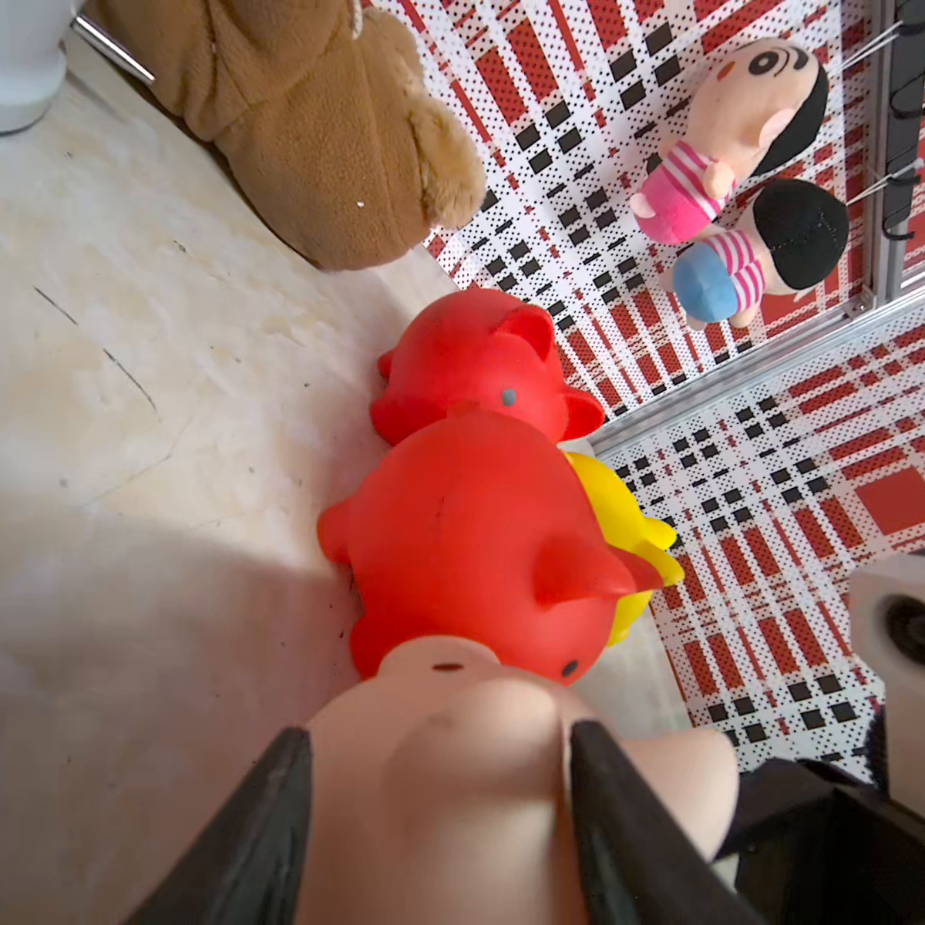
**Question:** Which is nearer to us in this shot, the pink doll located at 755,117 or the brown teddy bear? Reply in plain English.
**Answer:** The brown teddy bear is closer.

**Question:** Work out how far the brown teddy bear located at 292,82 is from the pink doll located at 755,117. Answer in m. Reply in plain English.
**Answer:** approx 0.41 m

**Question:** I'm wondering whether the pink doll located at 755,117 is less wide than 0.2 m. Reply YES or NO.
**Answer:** YES.

